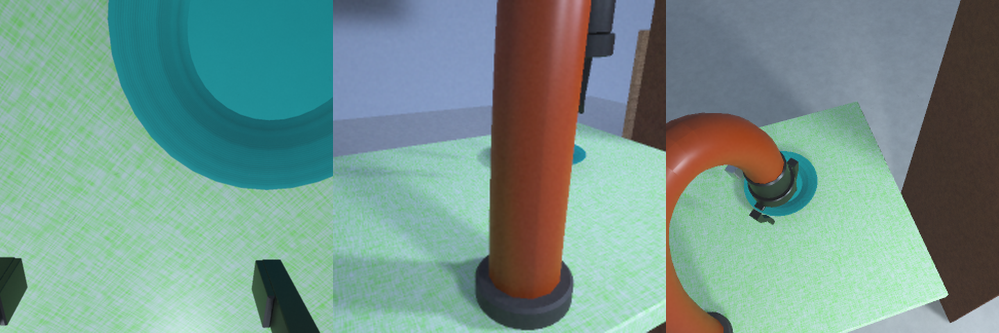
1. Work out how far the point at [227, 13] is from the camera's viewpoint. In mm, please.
169
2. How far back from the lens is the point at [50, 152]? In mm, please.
197
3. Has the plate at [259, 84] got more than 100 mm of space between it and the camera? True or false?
true
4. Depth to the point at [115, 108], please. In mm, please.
189
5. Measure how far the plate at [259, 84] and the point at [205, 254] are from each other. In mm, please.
119
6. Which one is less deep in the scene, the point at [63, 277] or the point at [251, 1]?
point at [251, 1]
